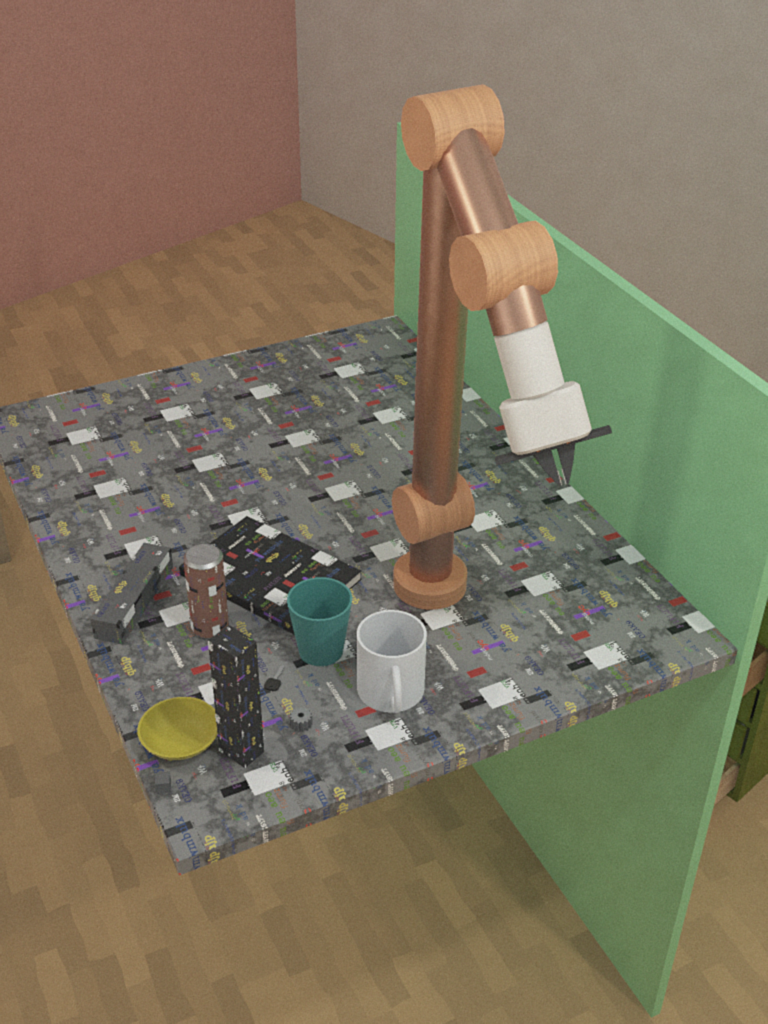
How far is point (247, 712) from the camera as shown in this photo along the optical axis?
1.535 metres

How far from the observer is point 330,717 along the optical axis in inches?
65.10

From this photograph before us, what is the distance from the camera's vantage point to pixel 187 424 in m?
2.198

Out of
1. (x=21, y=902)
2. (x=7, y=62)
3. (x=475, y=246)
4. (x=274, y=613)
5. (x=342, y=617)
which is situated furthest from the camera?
(x=7, y=62)

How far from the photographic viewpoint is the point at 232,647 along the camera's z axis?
1.478 meters

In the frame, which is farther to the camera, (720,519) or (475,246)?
(720,519)

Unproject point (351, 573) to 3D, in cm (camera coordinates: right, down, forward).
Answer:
(-4.8, 9.0, 185.9)

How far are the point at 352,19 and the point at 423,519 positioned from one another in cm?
331.8

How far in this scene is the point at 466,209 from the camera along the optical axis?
137.5cm

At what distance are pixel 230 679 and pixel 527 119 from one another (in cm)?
307.8

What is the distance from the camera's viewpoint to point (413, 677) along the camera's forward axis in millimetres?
1637

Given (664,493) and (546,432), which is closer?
(546,432)

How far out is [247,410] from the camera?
2.236 metres

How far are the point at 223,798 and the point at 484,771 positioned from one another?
127.6 cm

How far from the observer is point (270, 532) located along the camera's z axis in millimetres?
1934

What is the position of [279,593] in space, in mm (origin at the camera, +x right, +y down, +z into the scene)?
(-151, 117, 1822)

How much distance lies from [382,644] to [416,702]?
0.302 feet
